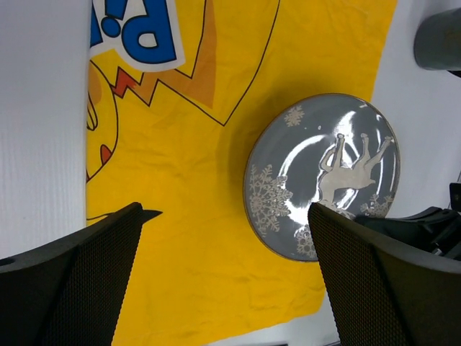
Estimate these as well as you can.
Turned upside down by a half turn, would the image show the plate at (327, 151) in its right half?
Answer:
no
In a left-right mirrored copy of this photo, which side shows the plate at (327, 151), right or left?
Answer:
left
